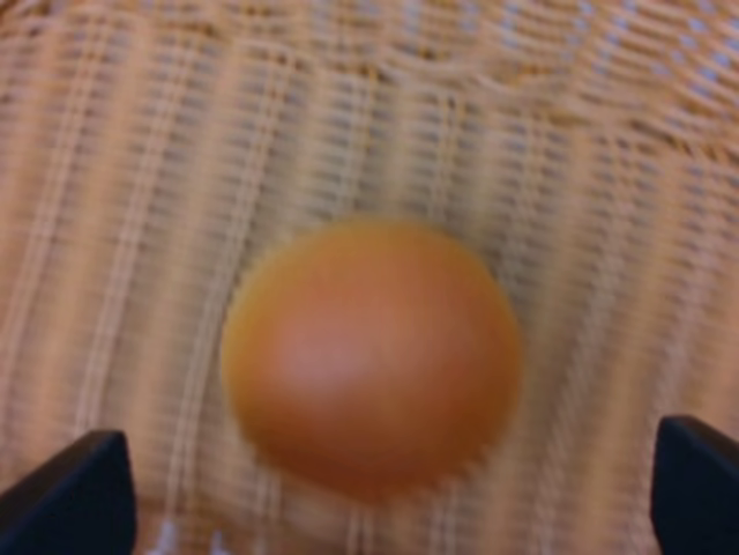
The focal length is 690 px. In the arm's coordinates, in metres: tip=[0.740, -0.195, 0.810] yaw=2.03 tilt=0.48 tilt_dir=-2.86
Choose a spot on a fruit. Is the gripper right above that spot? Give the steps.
Fruit: pixel (370, 353)
Spot straight below the gripper: (361, 414)
Offset right in the picture ≈ -0.001 m
Offset up in the picture ≈ 0.017 m
Picture right, in the arm's axes = (cos(yaw), sin(yaw)) = (cos(2.03), sin(2.03)) = (-0.443, 0.896)
Picture up, in the arm's axes = (-sin(yaw), cos(yaw)) = (-0.896, -0.443)
Move = offset right * picture right + offset up * picture up = -0.001 * (-0.443, 0.896) + 0.017 * (-0.896, -0.443) = (-0.015, -0.008) m
Goal = tip + move = (0.740, -0.195) + (-0.015, -0.008) = (0.725, -0.203) m
Length of the move = sqrt((-0.015)^2 + (-0.008)^2) = 0.017 m
Lined up (within 0.02 m)? 0.017 < 0.02, so yes
